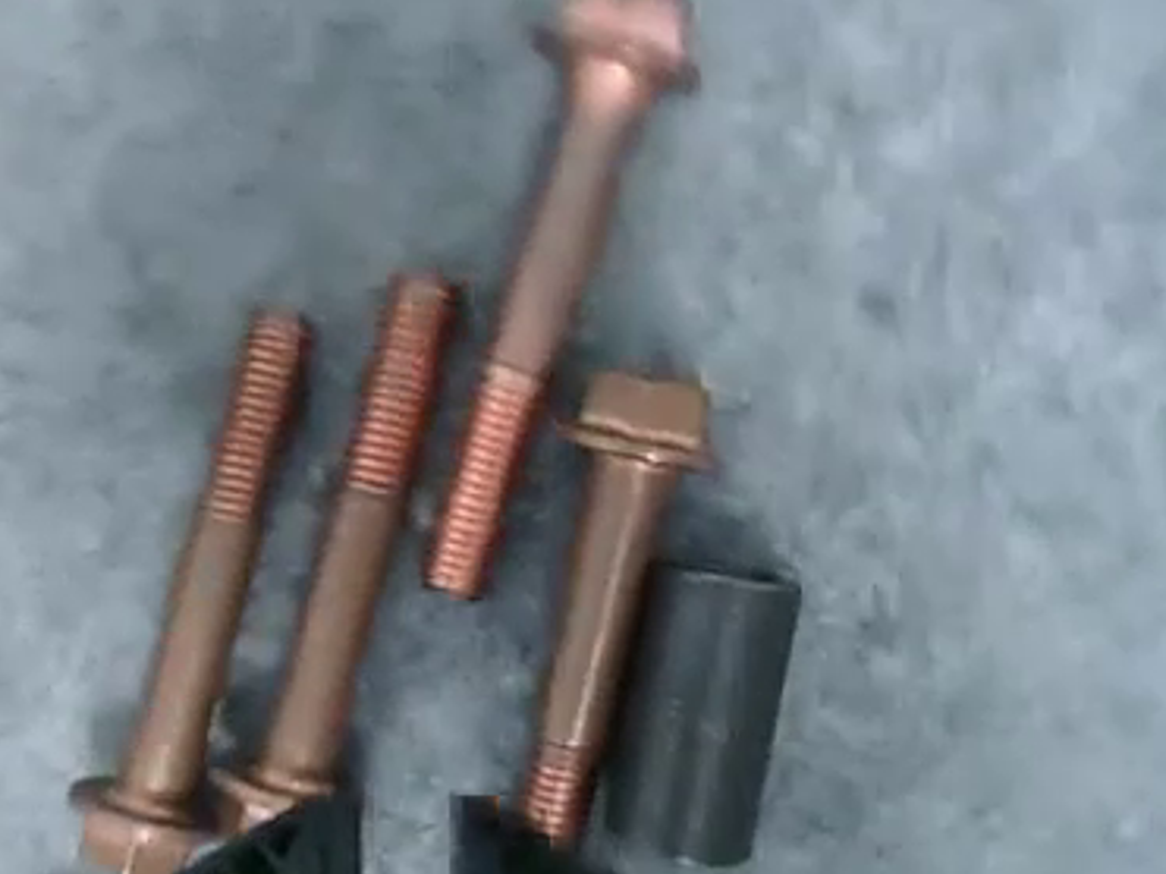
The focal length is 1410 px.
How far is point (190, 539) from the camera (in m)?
0.181
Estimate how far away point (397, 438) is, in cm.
17.5
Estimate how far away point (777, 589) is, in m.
0.162
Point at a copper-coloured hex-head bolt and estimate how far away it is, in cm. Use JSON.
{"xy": [642, 429], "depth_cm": 16.3}
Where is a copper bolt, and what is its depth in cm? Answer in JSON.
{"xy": [146, 822], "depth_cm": 17.6}
